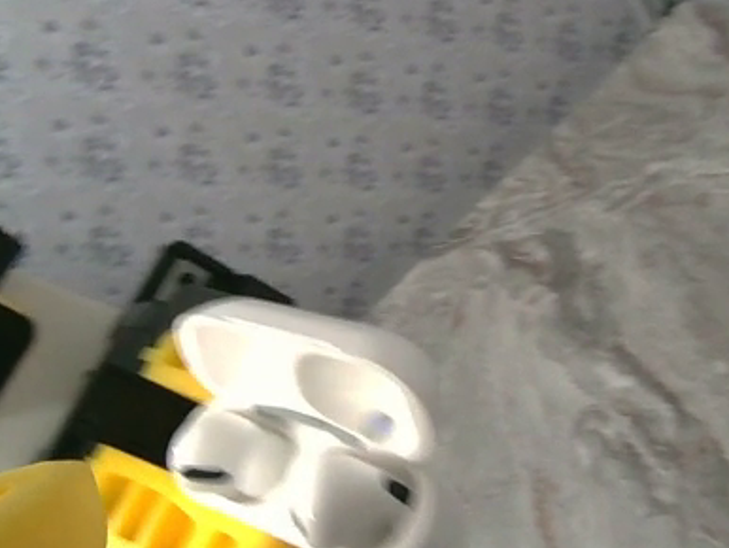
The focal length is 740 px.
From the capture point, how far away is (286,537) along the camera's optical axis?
14.2 cm

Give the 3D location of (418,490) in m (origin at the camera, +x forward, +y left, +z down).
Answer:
(0.137, -0.010, 0.039)

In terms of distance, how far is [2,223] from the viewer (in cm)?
71.0

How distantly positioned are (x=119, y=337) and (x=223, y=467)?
0.254ft

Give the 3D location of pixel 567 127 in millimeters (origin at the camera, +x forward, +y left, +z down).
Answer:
(785, -224, -161)

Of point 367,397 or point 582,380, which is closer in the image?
point 367,397

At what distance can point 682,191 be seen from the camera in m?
0.62

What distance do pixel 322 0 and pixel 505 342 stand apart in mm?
378

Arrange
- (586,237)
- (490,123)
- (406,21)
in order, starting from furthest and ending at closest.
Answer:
(490,123) > (406,21) > (586,237)

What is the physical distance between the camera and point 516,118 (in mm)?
855

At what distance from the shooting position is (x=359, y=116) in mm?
785

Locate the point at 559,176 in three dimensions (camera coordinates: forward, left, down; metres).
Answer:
(0.741, -0.202, -0.100)

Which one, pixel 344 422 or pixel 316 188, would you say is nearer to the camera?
pixel 344 422

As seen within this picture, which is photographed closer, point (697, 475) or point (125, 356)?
point (125, 356)

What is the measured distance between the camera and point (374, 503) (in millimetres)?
136

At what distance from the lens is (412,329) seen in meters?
0.74

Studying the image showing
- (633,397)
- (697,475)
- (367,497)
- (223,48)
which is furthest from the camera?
(223,48)

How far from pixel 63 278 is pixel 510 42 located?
529 millimetres

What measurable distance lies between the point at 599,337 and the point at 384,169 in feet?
1.09

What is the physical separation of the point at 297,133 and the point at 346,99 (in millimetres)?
63

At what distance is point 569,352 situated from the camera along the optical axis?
0.60 meters

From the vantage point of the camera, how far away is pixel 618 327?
0.58 metres

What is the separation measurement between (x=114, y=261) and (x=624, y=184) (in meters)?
0.50
